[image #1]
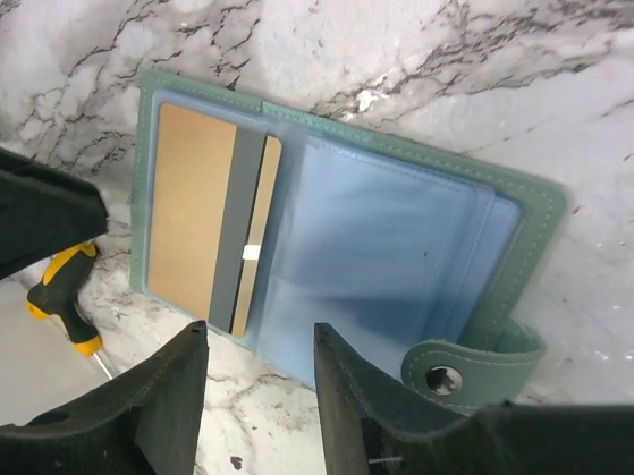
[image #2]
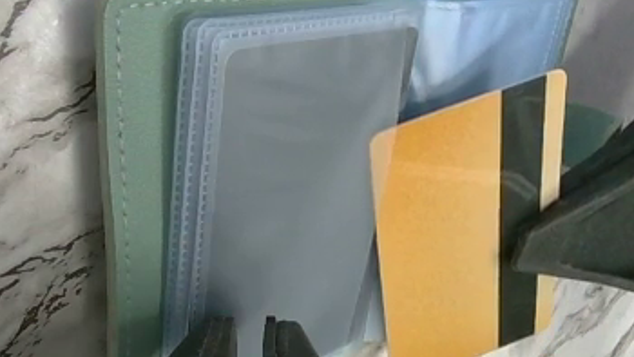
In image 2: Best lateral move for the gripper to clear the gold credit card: left.
